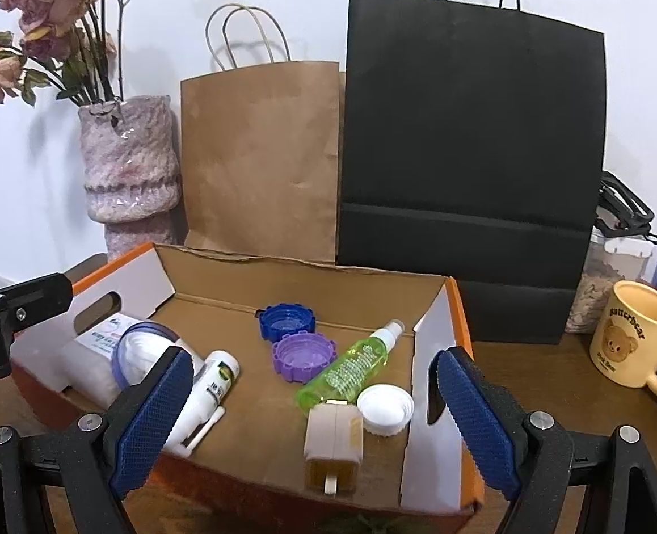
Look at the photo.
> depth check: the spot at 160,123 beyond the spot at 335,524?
Yes.
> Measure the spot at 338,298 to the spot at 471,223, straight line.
Approx. 14.2 cm.
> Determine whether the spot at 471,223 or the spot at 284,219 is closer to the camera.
The spot at 471,223.
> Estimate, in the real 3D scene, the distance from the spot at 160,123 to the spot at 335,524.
Approx. 41.2 cm.
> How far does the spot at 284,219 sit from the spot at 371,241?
Approx. 10.2 cm.
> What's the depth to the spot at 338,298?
Approx. 33.4 cm.
